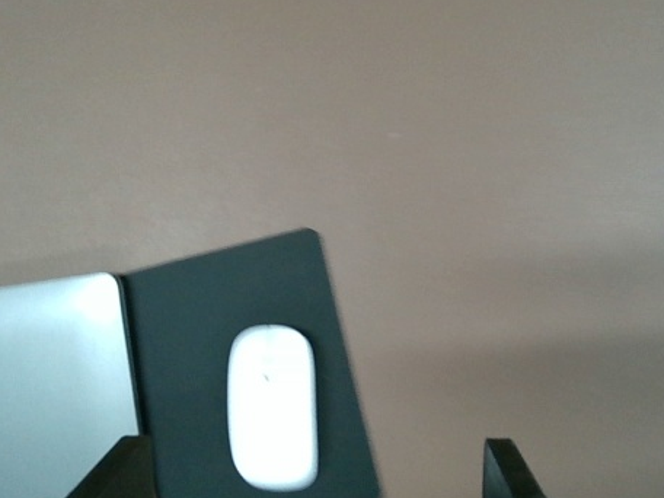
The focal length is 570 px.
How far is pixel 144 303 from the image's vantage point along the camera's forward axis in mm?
415

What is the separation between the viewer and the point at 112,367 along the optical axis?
1.334 ft

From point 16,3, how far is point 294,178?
0.814ft

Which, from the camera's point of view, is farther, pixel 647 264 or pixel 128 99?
pixel 128 99

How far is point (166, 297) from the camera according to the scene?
16.25 inches

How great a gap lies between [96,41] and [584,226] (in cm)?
37.7

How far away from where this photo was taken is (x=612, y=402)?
383 millimetres

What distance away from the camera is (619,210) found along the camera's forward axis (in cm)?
38.4

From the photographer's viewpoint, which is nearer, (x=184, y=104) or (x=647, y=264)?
(x=647, y=264)

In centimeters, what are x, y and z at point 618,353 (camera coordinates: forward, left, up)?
(38.3, -19.9, -7.2)

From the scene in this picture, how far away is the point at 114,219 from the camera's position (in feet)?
1.37

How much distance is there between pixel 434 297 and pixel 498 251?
55 mm

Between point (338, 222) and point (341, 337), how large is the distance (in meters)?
0.08

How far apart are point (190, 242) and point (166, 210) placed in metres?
0.03

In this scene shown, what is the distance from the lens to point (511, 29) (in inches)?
15.44

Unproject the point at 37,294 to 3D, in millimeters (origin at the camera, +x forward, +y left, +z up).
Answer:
(412, 212, -33)

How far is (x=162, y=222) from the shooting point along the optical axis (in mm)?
415

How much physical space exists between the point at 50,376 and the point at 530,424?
1.130 ft

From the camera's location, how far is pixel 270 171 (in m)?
0.41

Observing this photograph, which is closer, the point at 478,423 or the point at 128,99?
the point at 478,423

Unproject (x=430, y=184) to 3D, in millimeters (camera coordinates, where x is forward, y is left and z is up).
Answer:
(397, -69, 46)
